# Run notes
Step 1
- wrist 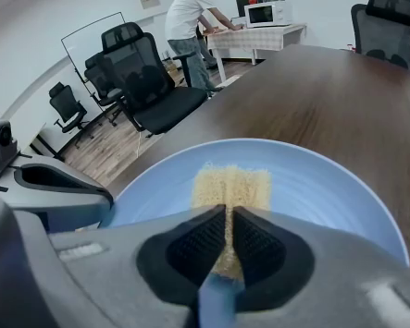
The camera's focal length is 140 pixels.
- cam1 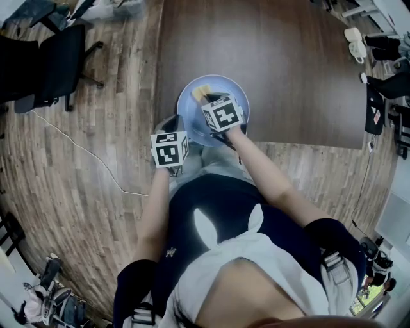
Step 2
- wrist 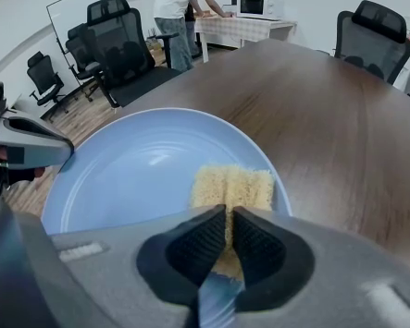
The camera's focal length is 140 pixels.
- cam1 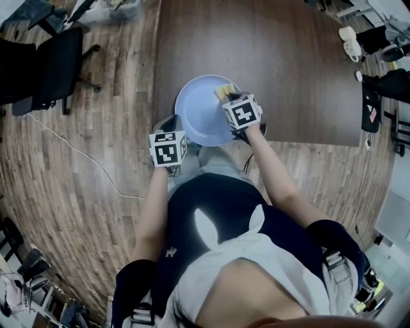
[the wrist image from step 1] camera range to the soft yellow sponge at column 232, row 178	12.4 cm
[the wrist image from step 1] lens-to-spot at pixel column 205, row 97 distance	99.5 cm
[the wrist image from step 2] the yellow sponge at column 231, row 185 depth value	12.3 cm
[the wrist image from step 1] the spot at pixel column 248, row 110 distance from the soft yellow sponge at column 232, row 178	13.8 cm
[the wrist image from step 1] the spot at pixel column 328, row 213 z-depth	9.2 cm
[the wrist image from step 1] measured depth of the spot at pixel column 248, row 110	20.8 cm
